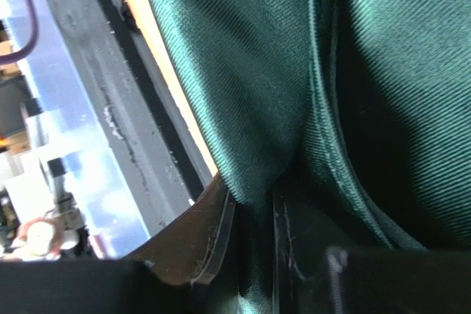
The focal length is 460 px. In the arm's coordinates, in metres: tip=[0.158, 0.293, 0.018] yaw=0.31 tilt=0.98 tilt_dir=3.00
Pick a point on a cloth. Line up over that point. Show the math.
Cloth: at (437, 23)
Where the gripper would land: (267, 167)
Gap right in the image ≈ 0.051 m
Gap up in the image ≈ 0.061 m
Image right, in the arm's axes = (cos(yaw), sin(yaw)) = (cos(0.31), sin(0.31)) = (0.952, 0.305)
Image up, in the arm's axes = (-sin(yaw), cos(yaw)) = (-0.305, 0.952)
Move = gap right × image right + gap up × image up = 0.051 × (0.952, 0.305) + 0.061 × (-0.305, 0.952) = (0.030, 0.074) m
New position = tip + move = (0.158, 0.293) + (0.030, 0.074) = (0.188, 0.367) m
Length of the move = √(0.030² + 0.074²) = 0.080 m
Lined up before moving (within 0.02 m)? 0.080 ≥ 0.02, so no
